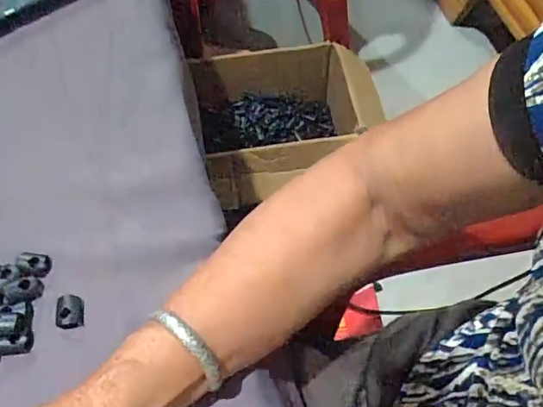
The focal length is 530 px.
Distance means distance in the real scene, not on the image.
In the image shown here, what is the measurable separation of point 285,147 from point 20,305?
0.509m

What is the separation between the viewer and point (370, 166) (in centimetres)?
32.1

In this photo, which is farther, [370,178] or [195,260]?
[195,260]

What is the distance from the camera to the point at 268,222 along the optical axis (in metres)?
0.319

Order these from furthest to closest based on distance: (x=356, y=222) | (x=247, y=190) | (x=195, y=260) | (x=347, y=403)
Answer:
(x=247, y=190), (x=347, y=403), (x=195, y=260), (x=356, y=222)

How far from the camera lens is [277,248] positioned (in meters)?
0.304

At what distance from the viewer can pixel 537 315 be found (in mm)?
257

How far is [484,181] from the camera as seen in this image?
307 millimetres

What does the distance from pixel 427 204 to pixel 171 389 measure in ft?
0.597

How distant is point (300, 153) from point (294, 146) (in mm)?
16

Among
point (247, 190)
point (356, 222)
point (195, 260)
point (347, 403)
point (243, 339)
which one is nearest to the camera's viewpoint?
point (243, 339)

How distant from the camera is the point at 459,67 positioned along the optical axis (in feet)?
4.151

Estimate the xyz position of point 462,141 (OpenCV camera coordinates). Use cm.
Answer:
(10.6, -3.4, 29.6)

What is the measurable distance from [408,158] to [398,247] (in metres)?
0.074

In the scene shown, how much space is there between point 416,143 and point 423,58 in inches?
39.82

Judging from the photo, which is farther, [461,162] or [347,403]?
[347,403]

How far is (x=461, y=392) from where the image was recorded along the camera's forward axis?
323 millimetres

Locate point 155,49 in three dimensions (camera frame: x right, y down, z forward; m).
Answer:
(-0.094, -0.125, 0.432)

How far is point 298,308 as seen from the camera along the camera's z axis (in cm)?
31.2

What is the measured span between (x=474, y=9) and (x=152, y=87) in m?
1.014

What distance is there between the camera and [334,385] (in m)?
0.420

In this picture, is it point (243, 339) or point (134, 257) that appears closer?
point (243, 339)

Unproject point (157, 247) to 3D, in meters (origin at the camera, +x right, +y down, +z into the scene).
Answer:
(-0.078, 0.030, 0.362)
